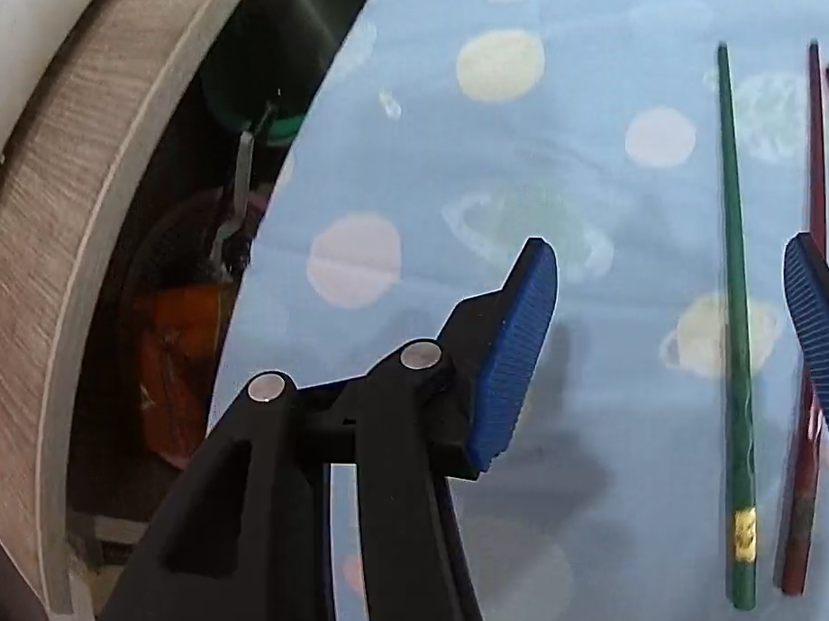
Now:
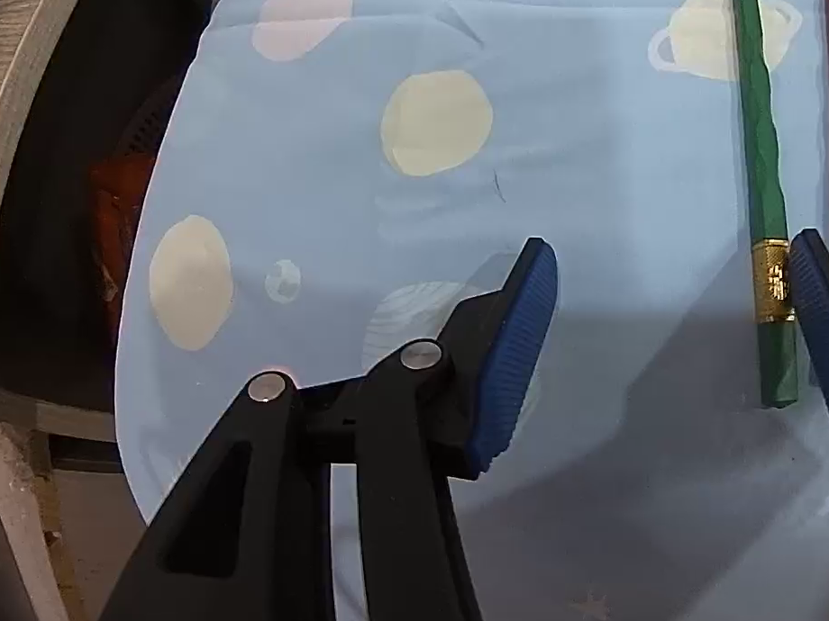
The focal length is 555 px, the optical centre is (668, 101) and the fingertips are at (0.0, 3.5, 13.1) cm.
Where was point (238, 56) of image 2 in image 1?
[296, 286]
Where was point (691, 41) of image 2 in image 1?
[693, 344]
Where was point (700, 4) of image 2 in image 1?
[702, 308]
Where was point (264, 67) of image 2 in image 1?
[323, 307]
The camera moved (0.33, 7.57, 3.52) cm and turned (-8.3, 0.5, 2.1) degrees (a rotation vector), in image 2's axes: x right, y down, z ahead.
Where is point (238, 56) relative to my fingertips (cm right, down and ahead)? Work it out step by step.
Match in image 1: (296, 286)
Lens distortion: too large to triangulate
Depth ≈ 16.6 cm
Right of the camera ≈ -16.6 cm
Down from the camera ≈ -1.7 cm
Offset = (right, down, depth) − fingertips = (-16.6, -1.7, 16.6) − (0.0, 3.5, 13.1) = (-16.6, -5.2, 3.5) cm
Between the fingers? no
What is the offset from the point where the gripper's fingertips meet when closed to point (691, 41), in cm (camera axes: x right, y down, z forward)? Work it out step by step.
Match in image 1: (693, 344)
Lens distortion: too large to triangulate
Depth ≈ 15.9 cm
Right of the camera = (x − centre x) × depth ÷ focal length = (691 − 668) × 15.9 ÷ 555 = 0.7 cm
Down from the camera = (y − centre y) × depth ÷ focal length = (41 − 101) × 15.9 ÷ 555 = -1.7 cm
Offset = (right, down, depth) − fingertips = (0.7, -1.7, 15.9) − (0.0, 3.5, 13.1) = (0.7, -5.2, 2.8) cm
Between the fingers? no
